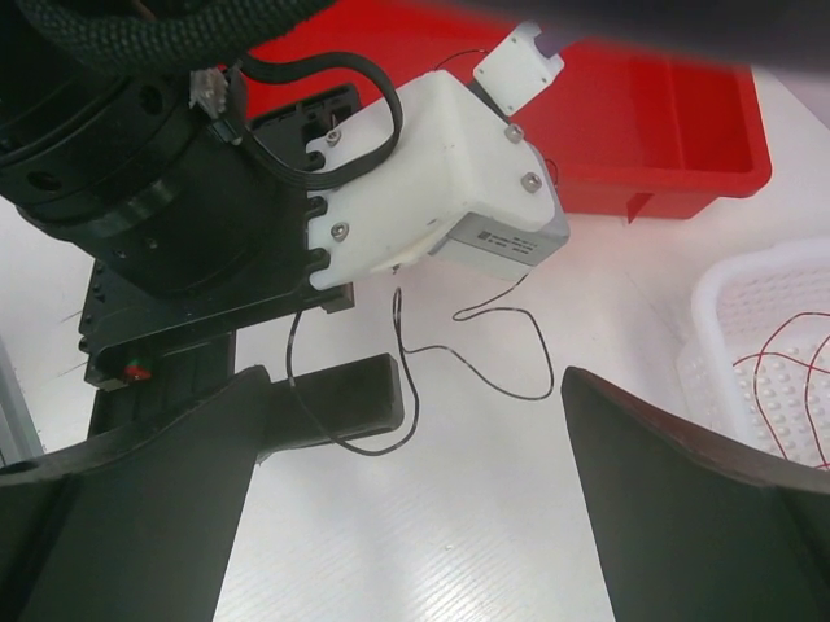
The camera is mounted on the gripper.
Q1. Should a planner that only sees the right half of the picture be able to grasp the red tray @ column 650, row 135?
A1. yes

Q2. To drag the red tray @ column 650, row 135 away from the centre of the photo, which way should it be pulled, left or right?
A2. right

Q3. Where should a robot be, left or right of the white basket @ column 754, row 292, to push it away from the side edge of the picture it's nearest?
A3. right

